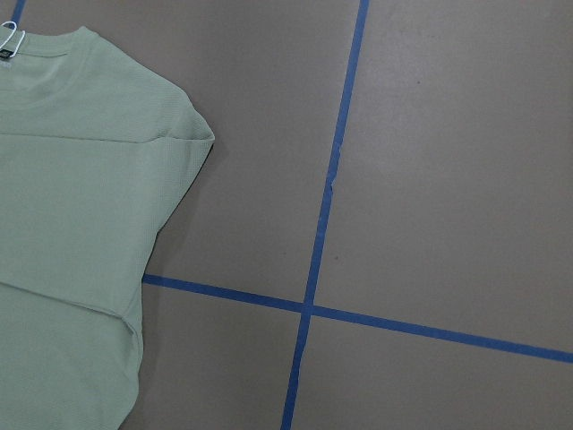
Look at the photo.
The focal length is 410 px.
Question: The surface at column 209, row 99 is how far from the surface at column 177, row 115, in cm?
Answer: 4.0

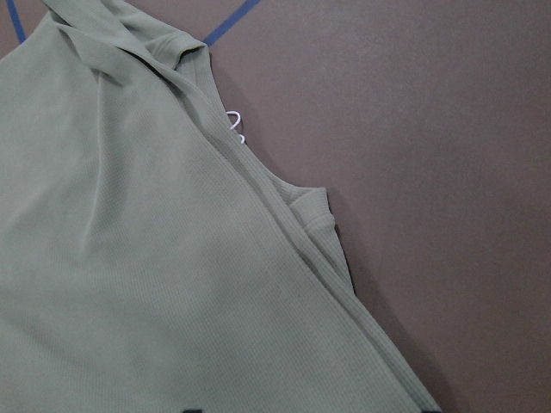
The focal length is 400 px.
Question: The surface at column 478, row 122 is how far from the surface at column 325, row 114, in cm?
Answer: 8.7

